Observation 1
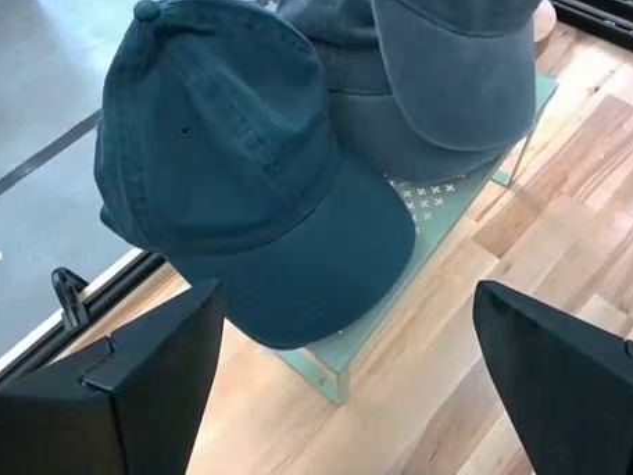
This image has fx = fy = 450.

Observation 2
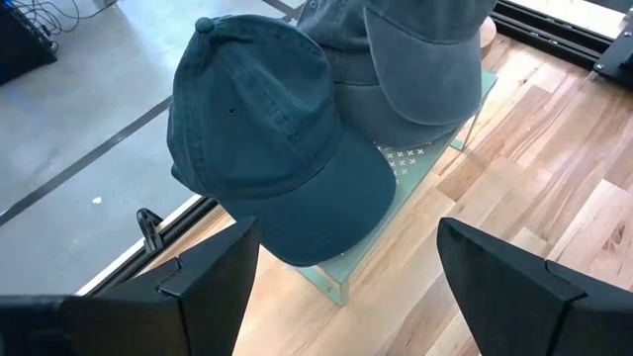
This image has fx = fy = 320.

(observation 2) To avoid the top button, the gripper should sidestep right.
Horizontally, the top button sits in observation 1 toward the left.
